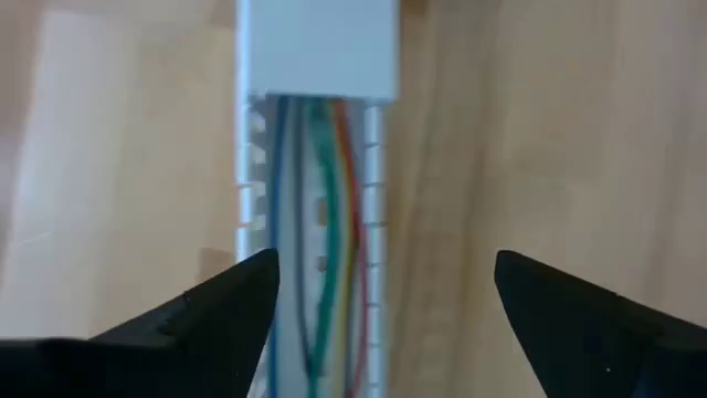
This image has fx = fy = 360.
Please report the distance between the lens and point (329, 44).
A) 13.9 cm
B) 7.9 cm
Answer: A
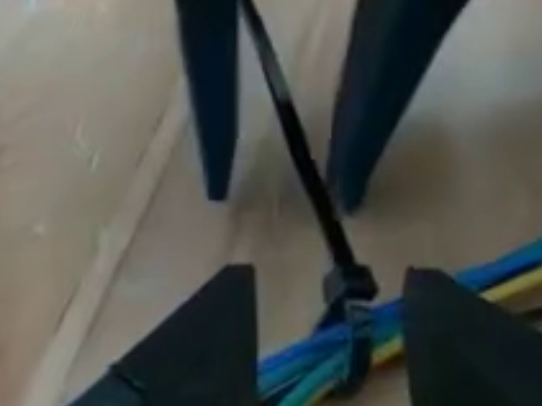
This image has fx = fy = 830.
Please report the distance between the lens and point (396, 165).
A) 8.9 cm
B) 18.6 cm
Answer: B
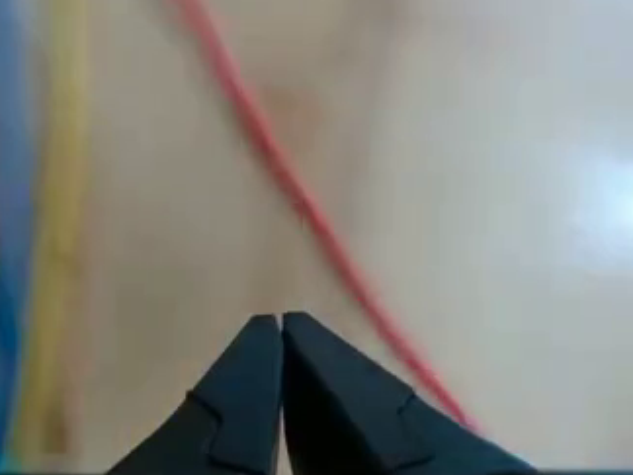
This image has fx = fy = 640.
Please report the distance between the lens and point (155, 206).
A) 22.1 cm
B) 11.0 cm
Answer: B
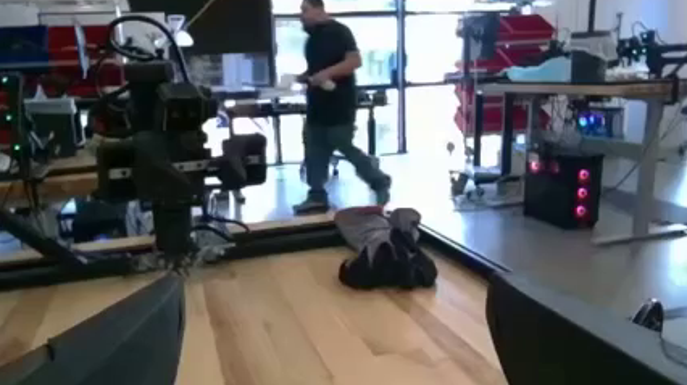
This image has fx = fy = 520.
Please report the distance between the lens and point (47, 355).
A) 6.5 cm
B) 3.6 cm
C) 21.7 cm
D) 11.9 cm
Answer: A
